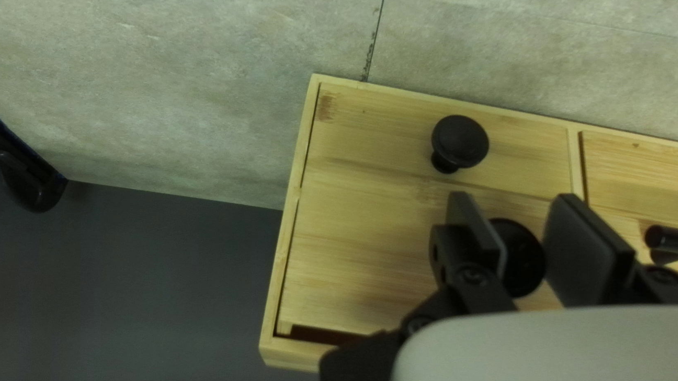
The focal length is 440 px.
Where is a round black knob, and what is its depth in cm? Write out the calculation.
Location: (459, 139)
Endpoints: (432, 144), (489, 144)
Span in the image = 489 − 432 = 57 px
True span ≈ 2.8 cm
Distance from the camera = focal length × true span ÷ span in the image = 440 × 2.8 ÷ 57 = 21.6 cm
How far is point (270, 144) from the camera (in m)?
0.359
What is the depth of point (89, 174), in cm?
46.7
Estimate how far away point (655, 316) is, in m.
0.080
